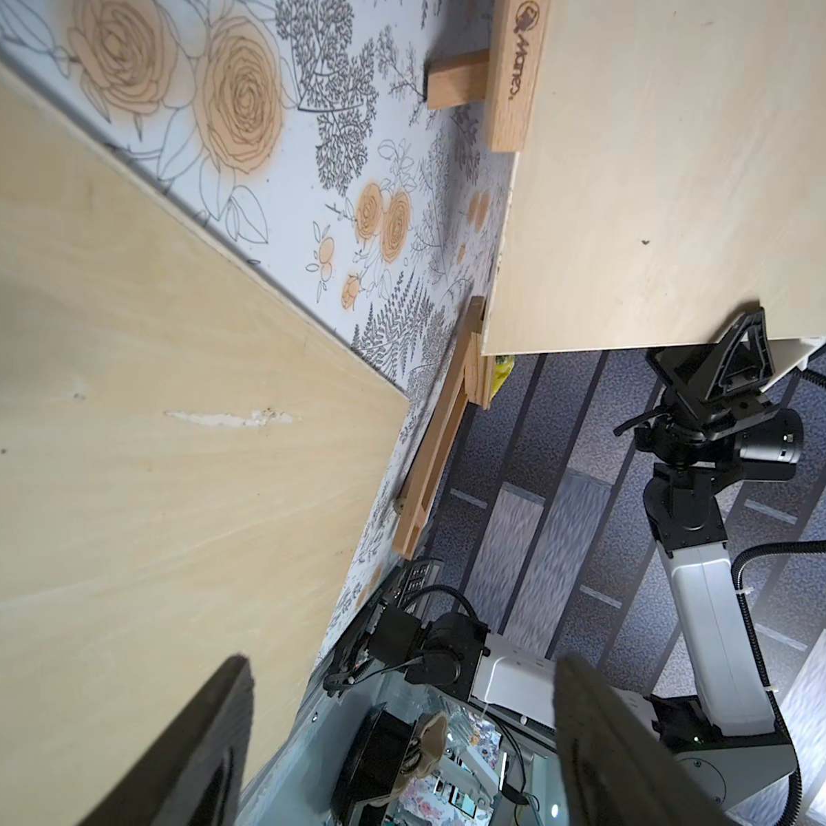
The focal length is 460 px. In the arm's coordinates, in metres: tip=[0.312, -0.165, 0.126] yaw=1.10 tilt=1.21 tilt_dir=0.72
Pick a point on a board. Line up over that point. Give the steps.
Board: pixel (63, 449)
Spot straight below the gripper: (53, 511)
Error right in the image ≈ 0.011 m
Error up in the image ≈ 0.012 m
Image right, in the arm's axes = (cos(yaw), sin(yaw)) = (cos(1.10), sin(1.10)) = (0.454, 0.891)
Image up, in the arm's axes = (-sin(yaw), cos(yaw)) = (-0.891, 0.454)
Move = error right × image right + error up × image up = 0.011 × (0.454, 0.891) + 0.012 × (-0.891, 0.454) = (-0.006, 0.015) m
Target = tip + move = (0.312, -0.165) + (-0.006, 0.015) = (0.306, -0.150) m
Length of the move = √((-0.006)² + 0.015²) = 0.016 m
Already lined up (within 0.02 m)? 0.016 < 0.02, so yes
